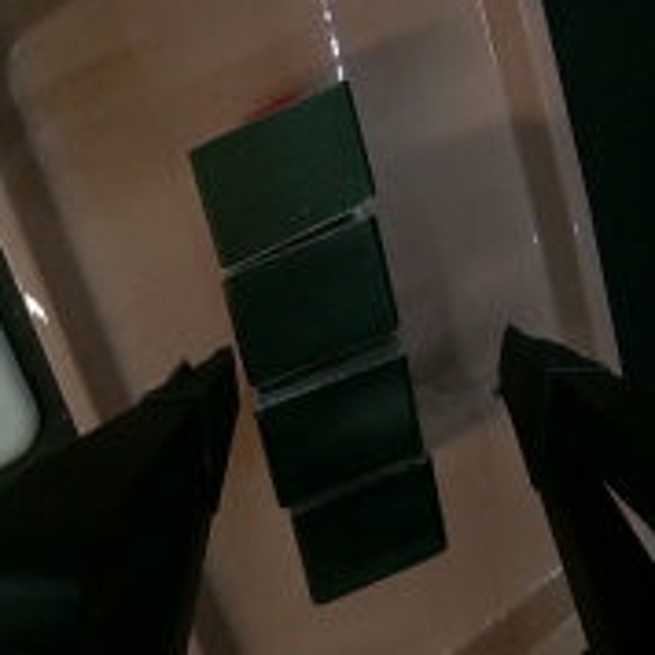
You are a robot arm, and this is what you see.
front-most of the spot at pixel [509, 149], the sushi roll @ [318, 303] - the sushi roll @ [318, 303]
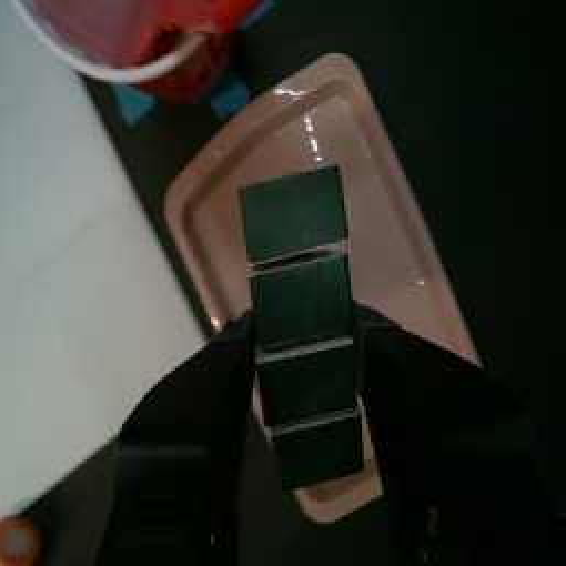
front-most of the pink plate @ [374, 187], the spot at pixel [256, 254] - the spot at pixel [256, 254]
